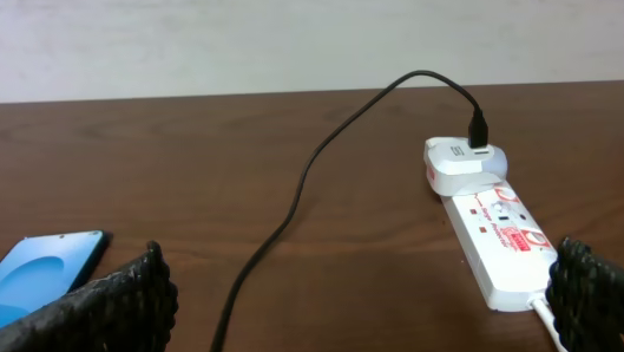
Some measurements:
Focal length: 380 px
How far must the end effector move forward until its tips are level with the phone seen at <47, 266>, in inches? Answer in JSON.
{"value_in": 6.5}
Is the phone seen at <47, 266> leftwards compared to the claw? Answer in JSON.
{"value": true}
